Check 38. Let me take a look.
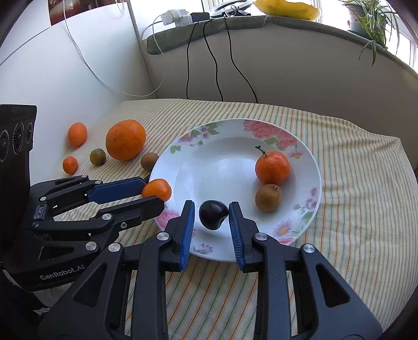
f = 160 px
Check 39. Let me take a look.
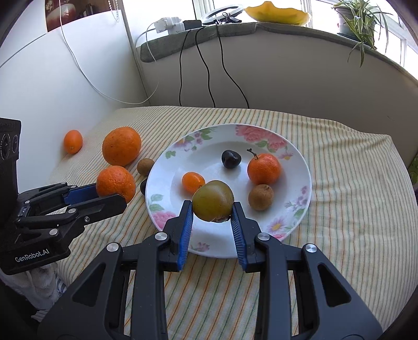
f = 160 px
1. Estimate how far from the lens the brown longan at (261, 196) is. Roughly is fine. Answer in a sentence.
The depth is 0.14m.
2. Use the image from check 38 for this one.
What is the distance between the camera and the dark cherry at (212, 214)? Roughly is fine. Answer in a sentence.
The camera is 0.11m from the dark cherry at (212, 214).
